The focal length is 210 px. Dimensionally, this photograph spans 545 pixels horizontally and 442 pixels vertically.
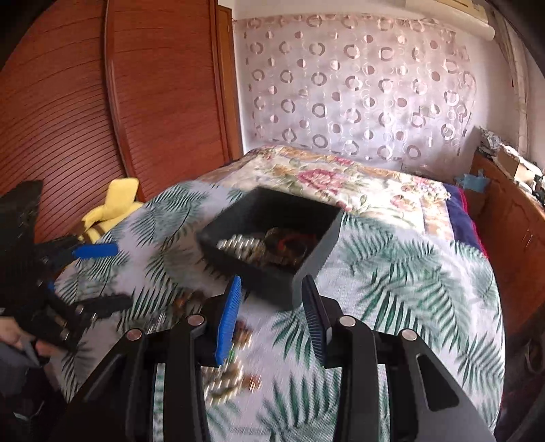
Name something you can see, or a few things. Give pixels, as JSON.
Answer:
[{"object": "red bangle", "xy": [293, 243]}]

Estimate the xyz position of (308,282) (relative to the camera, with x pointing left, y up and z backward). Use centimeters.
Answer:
(-2.1, -2.9, -11.4)

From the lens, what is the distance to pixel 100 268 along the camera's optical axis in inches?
10.42

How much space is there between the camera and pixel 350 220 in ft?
1.039

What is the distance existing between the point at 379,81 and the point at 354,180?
116.4 centimetres

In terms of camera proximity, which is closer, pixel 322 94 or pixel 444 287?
pixel 444 287

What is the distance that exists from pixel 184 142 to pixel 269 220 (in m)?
0.979

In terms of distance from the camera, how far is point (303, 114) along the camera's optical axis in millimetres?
1855

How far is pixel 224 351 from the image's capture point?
0.222 ft

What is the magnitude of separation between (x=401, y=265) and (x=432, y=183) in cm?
119.6

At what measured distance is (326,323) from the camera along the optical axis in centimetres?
7.8

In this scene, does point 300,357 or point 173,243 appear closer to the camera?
point 300,357

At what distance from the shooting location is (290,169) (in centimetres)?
121.2

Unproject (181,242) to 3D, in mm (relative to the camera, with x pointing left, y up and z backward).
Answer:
(140, -20, -305)

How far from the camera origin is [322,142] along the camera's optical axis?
1952 mm

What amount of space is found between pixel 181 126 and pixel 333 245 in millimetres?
1076

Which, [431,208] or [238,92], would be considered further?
[238,92]

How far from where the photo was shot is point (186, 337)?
0.066m
